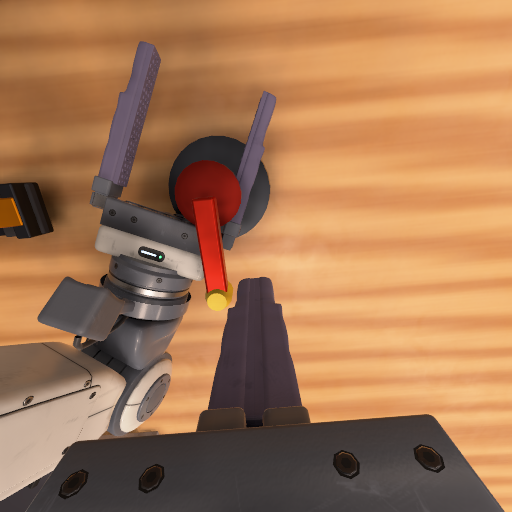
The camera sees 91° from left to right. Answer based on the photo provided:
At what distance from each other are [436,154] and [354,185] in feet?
0.28

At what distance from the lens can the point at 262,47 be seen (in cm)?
22.6

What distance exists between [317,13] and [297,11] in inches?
0.69

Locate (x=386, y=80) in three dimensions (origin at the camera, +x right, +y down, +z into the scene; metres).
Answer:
(0.122, -0.165, 0.234)

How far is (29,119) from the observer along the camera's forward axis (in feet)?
0.80

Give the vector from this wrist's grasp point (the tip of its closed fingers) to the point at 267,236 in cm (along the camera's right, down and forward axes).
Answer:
(1.3, -4.4, 11.3)

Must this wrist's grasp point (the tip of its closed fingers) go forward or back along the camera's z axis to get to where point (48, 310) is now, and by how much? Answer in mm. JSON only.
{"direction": "back", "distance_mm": 54}

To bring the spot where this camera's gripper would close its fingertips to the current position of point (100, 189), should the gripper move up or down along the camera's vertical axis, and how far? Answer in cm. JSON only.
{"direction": "up", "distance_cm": 7.0}

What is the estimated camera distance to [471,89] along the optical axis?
237 millimetres

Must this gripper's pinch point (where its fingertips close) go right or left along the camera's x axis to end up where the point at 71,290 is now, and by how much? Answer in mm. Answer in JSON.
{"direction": "left", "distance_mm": 87}

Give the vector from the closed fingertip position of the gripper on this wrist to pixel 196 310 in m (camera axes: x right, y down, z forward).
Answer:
(-0.073, 0.045, 0.140)

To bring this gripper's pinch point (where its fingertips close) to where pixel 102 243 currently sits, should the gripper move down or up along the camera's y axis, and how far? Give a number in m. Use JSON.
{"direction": "up", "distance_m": 0.031}

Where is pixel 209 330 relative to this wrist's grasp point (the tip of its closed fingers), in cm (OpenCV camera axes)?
(-5.9, 7.2, 14.9)

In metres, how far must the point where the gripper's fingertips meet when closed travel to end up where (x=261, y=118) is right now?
0.13

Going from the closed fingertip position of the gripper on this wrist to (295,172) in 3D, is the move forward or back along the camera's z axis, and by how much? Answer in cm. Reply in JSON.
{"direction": "forward", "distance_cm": 9.2}

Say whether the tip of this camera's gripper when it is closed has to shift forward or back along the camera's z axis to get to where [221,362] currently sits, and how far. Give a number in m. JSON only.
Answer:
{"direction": "back", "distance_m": 0.076}

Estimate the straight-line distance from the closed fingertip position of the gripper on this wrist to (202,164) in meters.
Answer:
0.09

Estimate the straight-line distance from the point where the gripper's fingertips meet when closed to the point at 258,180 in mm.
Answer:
114

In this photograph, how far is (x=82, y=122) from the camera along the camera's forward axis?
24.4cm

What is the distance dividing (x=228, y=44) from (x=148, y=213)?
175 millimetres
